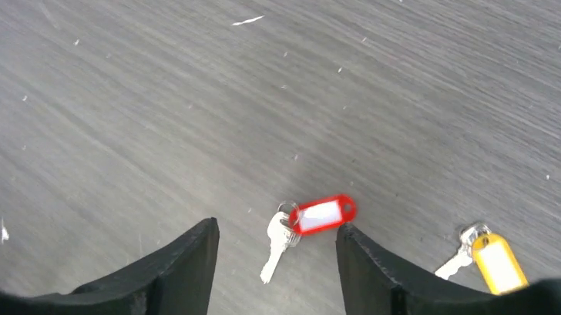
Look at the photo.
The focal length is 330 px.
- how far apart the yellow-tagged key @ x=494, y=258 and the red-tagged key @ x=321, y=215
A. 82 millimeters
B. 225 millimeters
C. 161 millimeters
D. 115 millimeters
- D.
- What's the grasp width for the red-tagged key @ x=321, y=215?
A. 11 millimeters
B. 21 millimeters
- B.
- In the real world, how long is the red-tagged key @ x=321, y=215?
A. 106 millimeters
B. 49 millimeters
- B.
